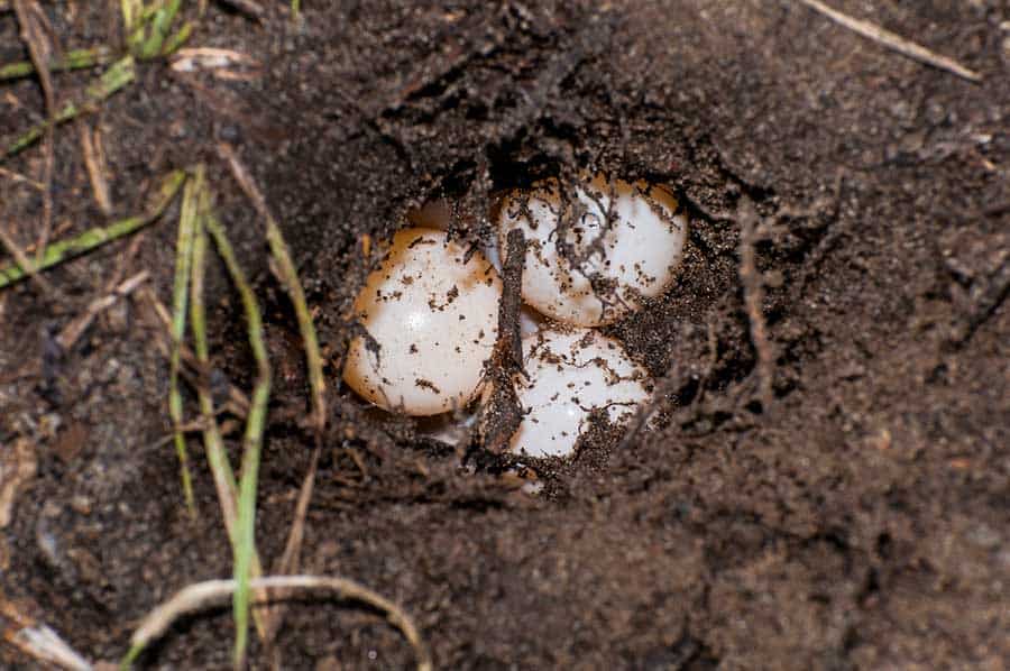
[INFO] the egg covered in soil seen at column 424, row 324 depth (from camera) (inches): 8.1
[INFO] distance between the spot at column 844, row 489 and the dry grass stem seen at column 293, row 544 (inches): 2.9
[INFO] the spot at column 163, row 505 depth value (inches): 6.4
[INFO] estimated depth of the grass blade seen at column 182, row 327 (inches): 6.3
[INFO] the dry grass stem seen at column 293, row 544 camera distance (inches): 6.4
[INFO] real distance the egg covered in soil seen at column 424, row 324 to the grass blade seen at column 182, row 327 (inches): 2.1
